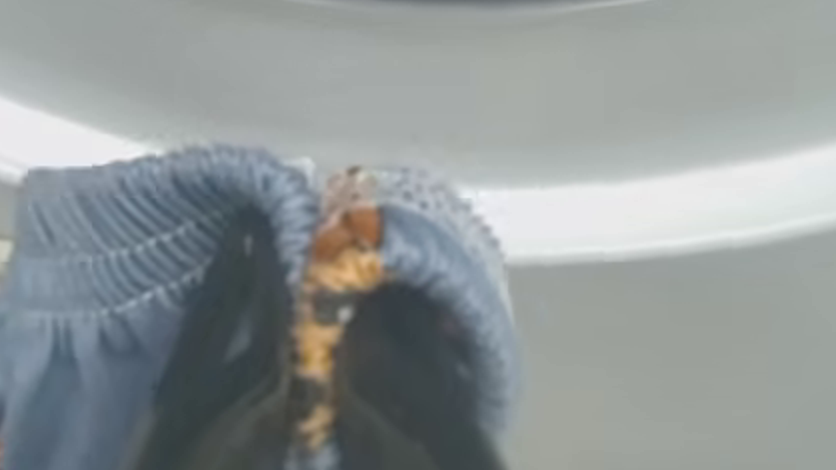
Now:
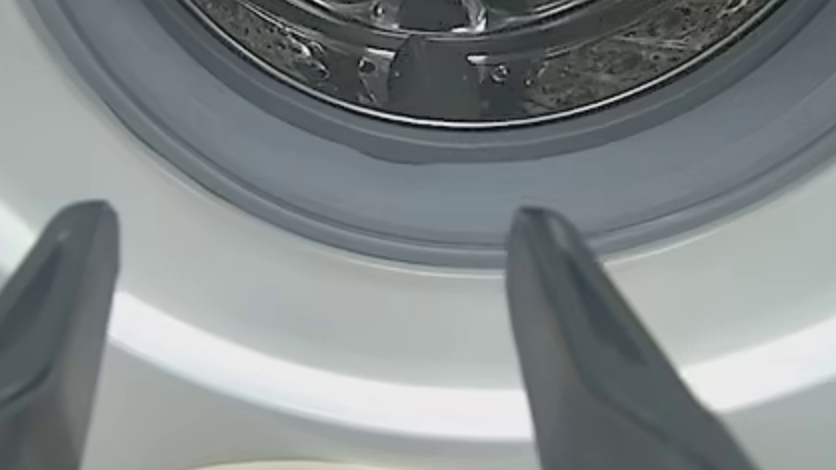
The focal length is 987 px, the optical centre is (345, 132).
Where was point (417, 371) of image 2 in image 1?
[179, 129]
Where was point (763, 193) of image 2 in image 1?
out of view
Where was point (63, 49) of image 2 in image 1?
out of view
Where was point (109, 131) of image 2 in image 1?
out of view
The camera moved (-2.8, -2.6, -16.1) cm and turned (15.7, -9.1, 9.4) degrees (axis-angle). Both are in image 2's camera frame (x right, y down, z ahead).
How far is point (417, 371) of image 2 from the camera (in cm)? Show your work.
Same point in image 1: (179, 129)
Lens distortion: small
Corrected for the turn = (179, 129) rotated by (-15.7, 9.1, -9.4) degrees = (359, 419)
Shift in x = 359 - 417 = -58 px
Pixels from centre = 359 - 345 = 14 px
Depth = (focal length * move right - pixels from centre * move ahead) / shift = (987 * (-2.8) - 14 * (-16.1)) / (-58) = (-2763.6 - (-225.4)) / (-58) = -2538.2 / (-58) = 43.8 cm
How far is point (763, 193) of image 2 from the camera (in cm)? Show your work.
Same point in image 1: out of view, so can't triangulate
Depth ≈ 36.4 cm
